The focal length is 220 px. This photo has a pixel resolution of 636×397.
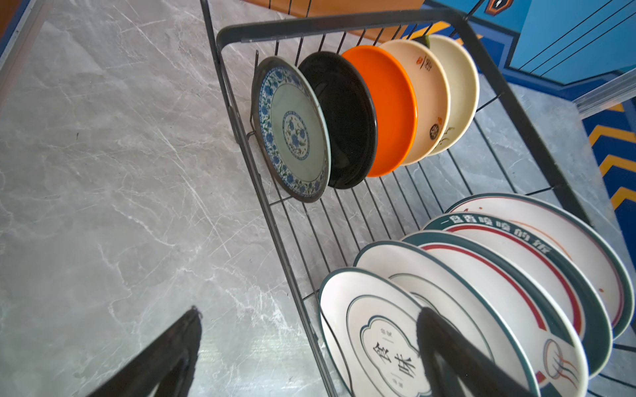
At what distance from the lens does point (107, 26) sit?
0.32 metres

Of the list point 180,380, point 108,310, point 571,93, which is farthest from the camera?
point 571,93

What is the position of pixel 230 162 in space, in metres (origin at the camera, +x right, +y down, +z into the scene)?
(-0.111, -0.043, 0.313)

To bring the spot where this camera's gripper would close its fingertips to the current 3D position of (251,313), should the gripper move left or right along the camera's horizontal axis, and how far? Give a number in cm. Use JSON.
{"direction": "left", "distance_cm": 7.0}

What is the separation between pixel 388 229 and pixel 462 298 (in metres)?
0.18

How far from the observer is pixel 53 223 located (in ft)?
0.80

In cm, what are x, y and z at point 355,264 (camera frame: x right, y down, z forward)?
(5.3, 7.6, 26.0)

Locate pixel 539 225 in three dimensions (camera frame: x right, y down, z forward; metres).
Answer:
(0.235, 0.029, 0.228)

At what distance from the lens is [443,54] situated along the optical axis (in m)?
0.27

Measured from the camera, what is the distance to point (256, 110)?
0.29m

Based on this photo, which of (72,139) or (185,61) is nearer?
(72,139)

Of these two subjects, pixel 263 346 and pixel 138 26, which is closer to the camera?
pixel 263 346

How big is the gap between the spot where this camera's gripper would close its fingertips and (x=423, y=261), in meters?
0.14

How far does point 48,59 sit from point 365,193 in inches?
18.10

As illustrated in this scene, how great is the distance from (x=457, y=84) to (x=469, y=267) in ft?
0.66

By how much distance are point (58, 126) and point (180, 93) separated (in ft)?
0.47

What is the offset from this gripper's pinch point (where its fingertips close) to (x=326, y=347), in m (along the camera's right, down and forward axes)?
(0.022, 0.130, 0.188)

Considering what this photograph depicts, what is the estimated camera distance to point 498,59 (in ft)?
1.70

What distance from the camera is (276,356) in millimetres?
266

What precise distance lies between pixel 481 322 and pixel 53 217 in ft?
1.39

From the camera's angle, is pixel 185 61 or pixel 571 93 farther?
pixel 571 93

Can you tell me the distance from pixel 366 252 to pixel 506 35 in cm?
55.9

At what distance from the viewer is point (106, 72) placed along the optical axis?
30.1cm

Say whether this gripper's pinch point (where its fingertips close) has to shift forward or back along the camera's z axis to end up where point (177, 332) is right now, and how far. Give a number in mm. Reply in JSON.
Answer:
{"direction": "back", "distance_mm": 17}

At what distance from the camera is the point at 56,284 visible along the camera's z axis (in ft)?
0.76

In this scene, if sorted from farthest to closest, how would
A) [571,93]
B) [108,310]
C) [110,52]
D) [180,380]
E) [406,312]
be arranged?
1. [571,93]
2. [110,52]
3. [108,310]
4. [406,312]
5. [180,380]

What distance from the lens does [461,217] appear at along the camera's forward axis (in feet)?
0.81
